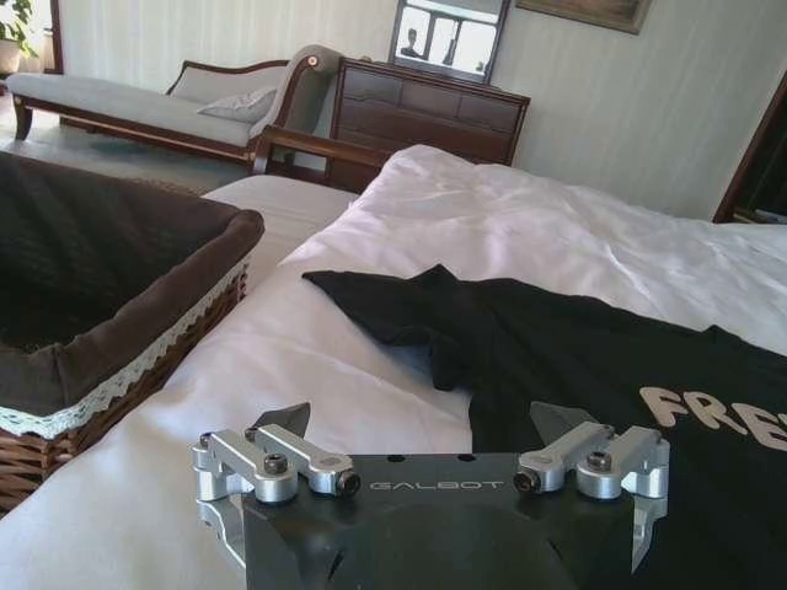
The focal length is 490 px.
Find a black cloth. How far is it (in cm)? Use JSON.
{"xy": [507, 338], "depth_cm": 42.3}
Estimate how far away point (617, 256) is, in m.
0.798
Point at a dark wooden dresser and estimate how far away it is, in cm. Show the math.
Location: (391, 107)
Edges: (335, 97), (517, 133)
Apparent span = sqrt((517 - 335)^2 + (133 - 97)^2) = 186 px
Actual span: about 106.2 cm
Distance = focal length * actual span / apparent span = 490 * 106.2 / 186 = 279.8 cm
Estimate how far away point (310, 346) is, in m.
0.321
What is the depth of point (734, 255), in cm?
109.9
